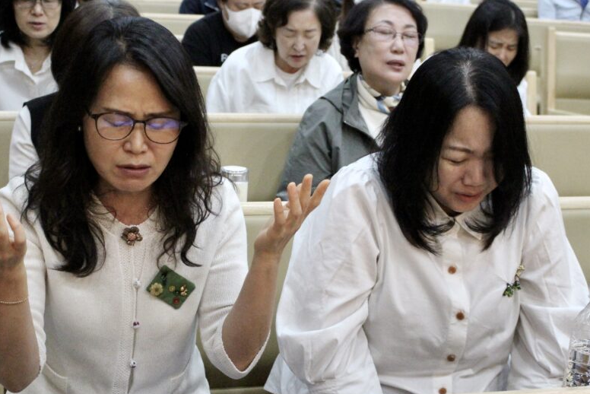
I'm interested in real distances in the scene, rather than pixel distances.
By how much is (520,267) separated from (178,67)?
2.54ft

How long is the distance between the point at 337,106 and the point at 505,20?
4.03ft

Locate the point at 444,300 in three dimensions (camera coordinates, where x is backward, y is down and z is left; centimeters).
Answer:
(-192, 20, -28)

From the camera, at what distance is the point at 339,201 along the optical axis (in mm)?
1908

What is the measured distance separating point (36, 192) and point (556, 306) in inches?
39.8

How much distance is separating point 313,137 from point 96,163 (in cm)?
130

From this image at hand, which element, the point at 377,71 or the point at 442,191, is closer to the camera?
the point at 442,191

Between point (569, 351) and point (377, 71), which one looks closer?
point (569, 351)

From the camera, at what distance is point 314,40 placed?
3.75 meters

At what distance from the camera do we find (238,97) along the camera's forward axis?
12.4ft

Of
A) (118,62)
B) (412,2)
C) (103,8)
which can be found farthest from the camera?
(412,2)

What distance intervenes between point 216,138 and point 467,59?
1.42 metres

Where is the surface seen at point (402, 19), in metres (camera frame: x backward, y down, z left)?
(-3.15, -0.56, -0.34)

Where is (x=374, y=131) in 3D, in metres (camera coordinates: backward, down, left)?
(-3.02, -0.20, -0.24)

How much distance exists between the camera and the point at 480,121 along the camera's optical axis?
183 centimetres

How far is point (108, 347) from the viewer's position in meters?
1.79

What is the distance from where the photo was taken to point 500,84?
6.05ft

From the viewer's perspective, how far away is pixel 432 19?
7007 mm

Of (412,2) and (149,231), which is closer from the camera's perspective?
(149,231)

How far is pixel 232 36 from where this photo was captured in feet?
15.0

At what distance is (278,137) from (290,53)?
0.58 metres

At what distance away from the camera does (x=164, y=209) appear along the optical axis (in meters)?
1.81

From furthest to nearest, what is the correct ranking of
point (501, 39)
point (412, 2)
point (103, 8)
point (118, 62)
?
1. point (501, 39)
2. point (412, 2)
3. point (103, 8)
4. point (118, 62)
